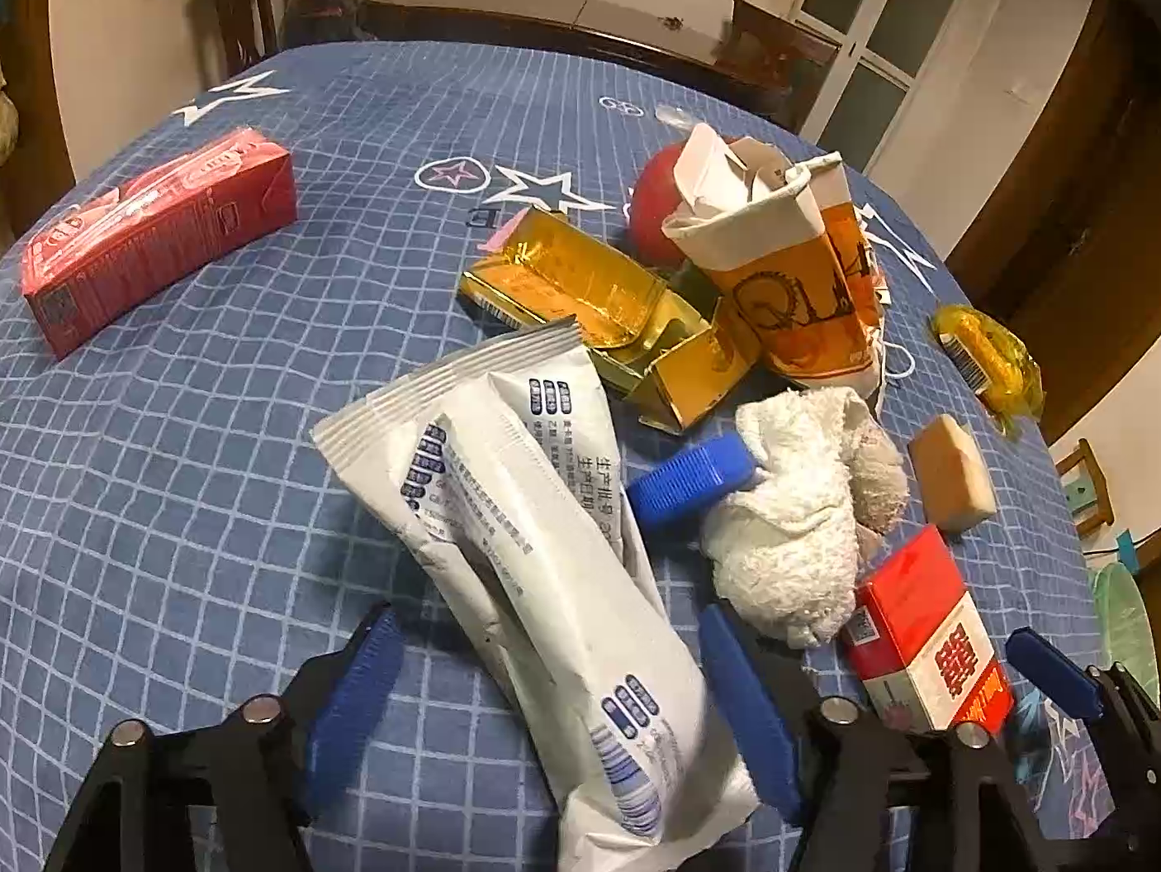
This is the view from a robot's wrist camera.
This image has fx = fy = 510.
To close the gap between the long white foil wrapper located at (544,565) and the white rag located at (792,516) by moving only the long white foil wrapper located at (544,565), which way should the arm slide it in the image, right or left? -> right
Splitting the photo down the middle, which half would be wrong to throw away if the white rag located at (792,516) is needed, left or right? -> right
